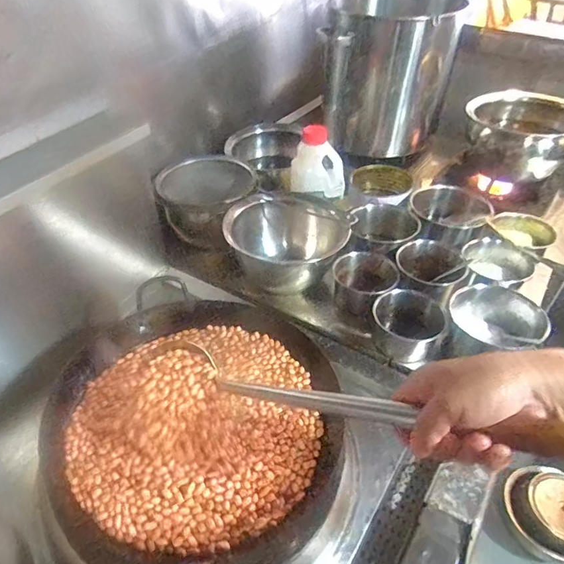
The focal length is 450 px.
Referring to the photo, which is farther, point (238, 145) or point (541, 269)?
point (238, 145)

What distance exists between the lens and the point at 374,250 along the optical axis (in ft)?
3.473

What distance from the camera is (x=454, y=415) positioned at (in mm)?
343

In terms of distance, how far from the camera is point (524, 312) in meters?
0.892

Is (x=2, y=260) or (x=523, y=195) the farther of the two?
(x=523, y=195)

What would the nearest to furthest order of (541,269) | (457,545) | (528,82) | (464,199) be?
1. (457,545)
2. (541,269)
3. (464,199)
4. (528,82)

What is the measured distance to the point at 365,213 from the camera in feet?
3.650

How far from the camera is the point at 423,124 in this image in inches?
56.99

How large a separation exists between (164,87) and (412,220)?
0.705 meters

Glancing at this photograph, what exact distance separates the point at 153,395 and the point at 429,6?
4.146ft

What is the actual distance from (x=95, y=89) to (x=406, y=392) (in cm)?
96.2

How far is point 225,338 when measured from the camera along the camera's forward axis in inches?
31.34

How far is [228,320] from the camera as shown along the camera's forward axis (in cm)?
82.8

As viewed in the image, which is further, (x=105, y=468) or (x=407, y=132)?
(x=407, y=132)

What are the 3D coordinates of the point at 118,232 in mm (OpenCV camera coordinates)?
(-467, -137, 1258)

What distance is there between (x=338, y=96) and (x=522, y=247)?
26.71 inches

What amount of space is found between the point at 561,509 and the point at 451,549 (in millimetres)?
993

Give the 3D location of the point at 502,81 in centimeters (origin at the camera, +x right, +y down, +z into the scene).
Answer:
(77.8, -71.2, 172.4)

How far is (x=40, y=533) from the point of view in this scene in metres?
0.652

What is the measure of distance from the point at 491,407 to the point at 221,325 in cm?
55.6

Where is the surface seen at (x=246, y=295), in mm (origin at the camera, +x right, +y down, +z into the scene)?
(-85, 33, 1042)

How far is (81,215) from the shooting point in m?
1.207

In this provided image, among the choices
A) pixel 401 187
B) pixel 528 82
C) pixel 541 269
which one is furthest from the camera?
pixel 528 82
